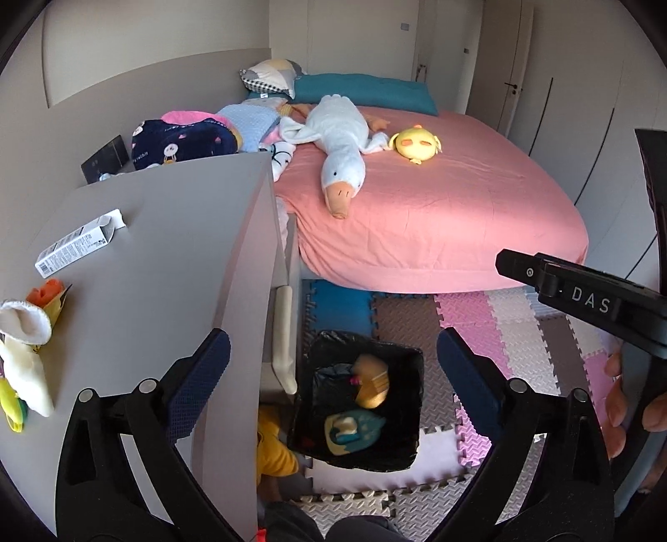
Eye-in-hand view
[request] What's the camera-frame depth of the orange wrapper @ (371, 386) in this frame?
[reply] Estimated at 730mm.
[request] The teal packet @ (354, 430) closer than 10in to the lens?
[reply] No.
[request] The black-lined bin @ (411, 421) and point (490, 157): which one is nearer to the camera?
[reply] The black-lined bin @ (411, 421) is in front.
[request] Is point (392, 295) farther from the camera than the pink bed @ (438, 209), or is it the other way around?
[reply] Point (392, 295) is more distant.
